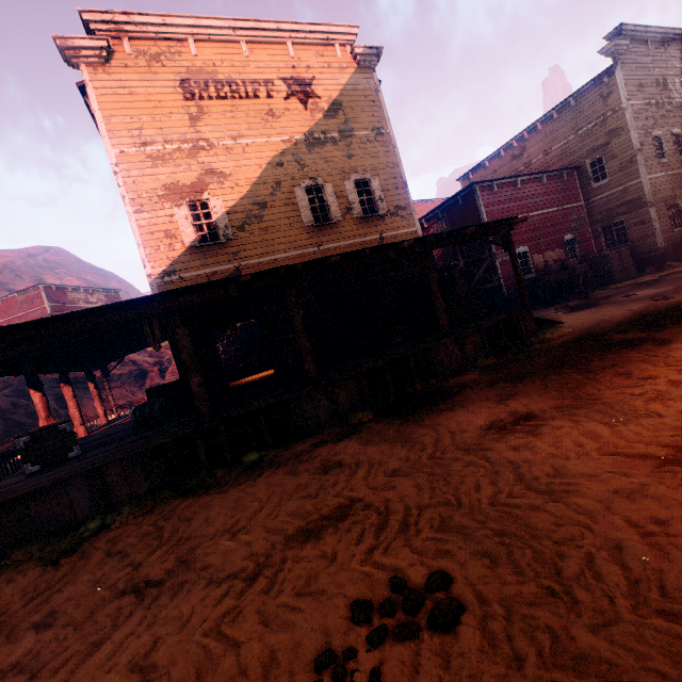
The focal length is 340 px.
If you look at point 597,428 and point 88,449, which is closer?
point 597,428

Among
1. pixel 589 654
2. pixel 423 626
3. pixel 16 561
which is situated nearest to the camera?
pixel 589 654

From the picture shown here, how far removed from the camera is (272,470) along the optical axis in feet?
20.0

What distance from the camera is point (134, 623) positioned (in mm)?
3236

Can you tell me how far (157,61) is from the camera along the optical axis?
10.7 meters

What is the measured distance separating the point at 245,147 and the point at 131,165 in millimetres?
3565

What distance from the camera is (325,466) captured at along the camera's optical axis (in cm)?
563

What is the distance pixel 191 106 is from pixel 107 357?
1055 cm

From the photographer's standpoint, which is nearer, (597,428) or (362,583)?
(362,583)

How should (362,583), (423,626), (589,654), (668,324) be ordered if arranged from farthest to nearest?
1. (668,324)
2. (362,583)
3. (423,626)
4. (589,654)

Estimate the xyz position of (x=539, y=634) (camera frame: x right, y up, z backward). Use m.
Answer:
(1.22, -1.80, -2.09)

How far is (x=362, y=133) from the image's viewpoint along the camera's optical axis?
1319 centimetres

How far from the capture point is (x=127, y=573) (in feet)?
13.6

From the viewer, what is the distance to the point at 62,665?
118 inches

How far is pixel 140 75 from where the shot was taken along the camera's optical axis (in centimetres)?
1052

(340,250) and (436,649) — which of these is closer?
(436,649)

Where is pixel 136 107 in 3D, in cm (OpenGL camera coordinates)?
(-624, 715, -1042)

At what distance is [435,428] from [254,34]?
1412 centimetres

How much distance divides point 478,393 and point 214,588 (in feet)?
18.3

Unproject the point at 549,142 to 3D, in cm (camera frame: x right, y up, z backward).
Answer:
(1335, 1274, -2186)

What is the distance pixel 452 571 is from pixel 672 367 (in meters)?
5.36

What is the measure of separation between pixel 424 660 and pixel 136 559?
396 centimetres

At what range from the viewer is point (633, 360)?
6.27 metres
